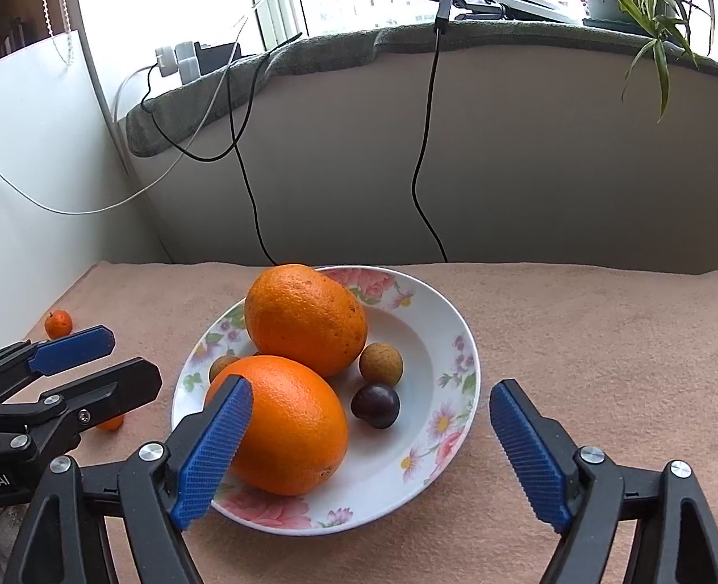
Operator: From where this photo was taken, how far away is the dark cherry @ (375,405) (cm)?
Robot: Roughly 17.1cm from the viewpoint.
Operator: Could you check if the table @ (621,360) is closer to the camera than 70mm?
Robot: No.
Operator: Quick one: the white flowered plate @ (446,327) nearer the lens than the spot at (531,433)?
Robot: No.
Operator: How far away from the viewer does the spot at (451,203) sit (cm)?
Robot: About 38.4cm.
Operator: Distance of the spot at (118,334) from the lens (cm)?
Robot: 30.0cm.
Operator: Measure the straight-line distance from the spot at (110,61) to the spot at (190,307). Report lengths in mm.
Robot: Approximately 494mm.
